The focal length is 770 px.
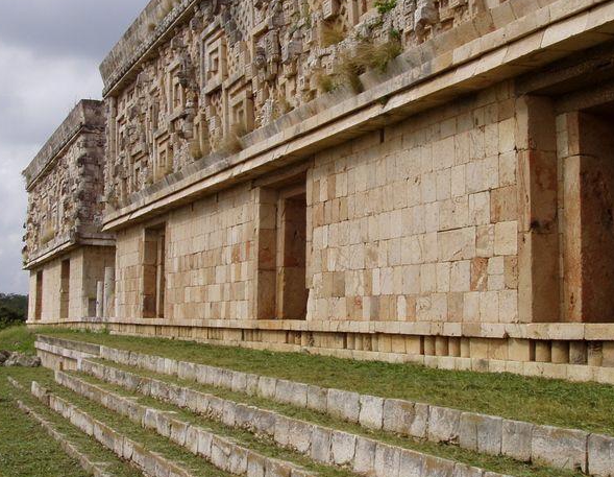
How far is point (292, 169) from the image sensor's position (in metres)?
9.71

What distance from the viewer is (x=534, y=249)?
591 centimetres

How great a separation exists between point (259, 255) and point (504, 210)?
16.4 ft

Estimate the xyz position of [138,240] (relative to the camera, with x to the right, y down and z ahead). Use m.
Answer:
(-3.48, 0.04, 15.78)

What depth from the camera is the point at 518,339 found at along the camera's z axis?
19.3 ft

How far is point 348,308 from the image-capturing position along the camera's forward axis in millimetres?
8070

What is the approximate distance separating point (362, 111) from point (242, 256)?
3992 millimetres

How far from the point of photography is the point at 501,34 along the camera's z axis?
590 cm

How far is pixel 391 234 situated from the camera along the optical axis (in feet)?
24.6

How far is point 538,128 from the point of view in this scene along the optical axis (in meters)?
6.08

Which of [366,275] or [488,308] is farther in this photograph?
[366,275]

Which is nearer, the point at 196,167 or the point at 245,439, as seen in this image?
the point at 245,439

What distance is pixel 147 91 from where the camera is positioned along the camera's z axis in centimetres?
1571

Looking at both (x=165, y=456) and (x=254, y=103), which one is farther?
(x=254, y=103)

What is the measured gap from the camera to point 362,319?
780 cm

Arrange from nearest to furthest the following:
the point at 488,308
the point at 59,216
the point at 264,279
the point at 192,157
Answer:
the point at 488,308
the point at 264,279
the point at 192,157
the point at 59,216

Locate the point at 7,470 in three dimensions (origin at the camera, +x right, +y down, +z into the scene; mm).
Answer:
(-2465, 1906, 6305)

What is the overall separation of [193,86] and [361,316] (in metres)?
6.91

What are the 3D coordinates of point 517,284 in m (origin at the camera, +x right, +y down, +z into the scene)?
(1.62, 0.35, 5.99)

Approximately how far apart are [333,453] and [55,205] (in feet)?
77.7

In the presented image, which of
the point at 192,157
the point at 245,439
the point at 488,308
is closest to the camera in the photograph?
the point at 245,439

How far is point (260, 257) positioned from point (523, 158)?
521cm

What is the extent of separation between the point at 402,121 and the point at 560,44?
2.19 metres
